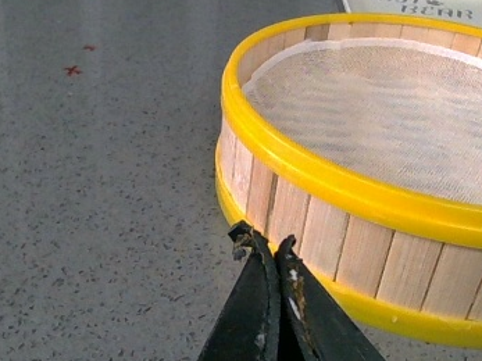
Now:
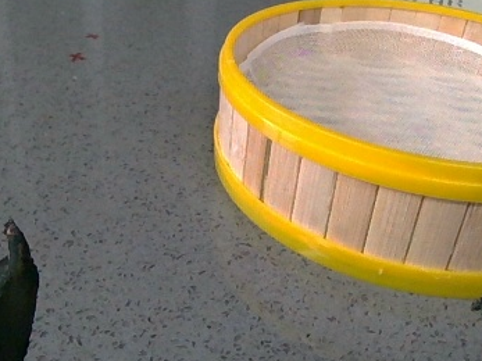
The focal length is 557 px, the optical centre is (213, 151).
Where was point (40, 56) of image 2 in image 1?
[35, 69]
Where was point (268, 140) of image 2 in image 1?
[274, 174]
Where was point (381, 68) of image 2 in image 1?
[391, 88]
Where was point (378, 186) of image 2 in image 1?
[394, 231]
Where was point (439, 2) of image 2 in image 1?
[448, 13]
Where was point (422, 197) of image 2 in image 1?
[443, 244]
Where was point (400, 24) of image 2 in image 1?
[412, 41]
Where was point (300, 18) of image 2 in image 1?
[307, 35]
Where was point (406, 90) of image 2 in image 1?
[418, 113]
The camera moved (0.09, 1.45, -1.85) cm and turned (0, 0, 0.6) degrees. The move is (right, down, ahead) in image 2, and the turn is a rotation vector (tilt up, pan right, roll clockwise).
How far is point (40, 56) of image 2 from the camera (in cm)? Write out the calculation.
Match in image 1: (35, 69)
Lens distortion: small
With the camera's turn undone = (35, 69) rotated by (0, 0, -0.6) degrees = (34, 71)
Shift in y = 71 - 56 = 15 px
Pixels from centre = 71 - 151 = -80 px
Depth = (focal length · move down - pixels from centre · move ahead) / shift = (557 · 1.45 - (-80) · (-1.85)) / 15 = (807.65 - 148) / 15 = 659.65 / 15 = 44.0 cm
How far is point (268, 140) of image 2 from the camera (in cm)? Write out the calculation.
Match in image 1: (274, 174)
Lens distortion: small
With the camera's turn undone = (274, 174) rotated by (0, 0, -0.6) degrees = (274, 173)
Shift in y = 173 - 140 = 33 px
Pixels from centre = 173 - 151 = 22 px
Depth = (focal length · move down - pixels from centre · move ahead) / shift = (557 · 1.45 - 22 · (-1.85)) / 33 = (807.65 - (-40.7)) / 33 = 848.35 / 33 = 25.7 cm
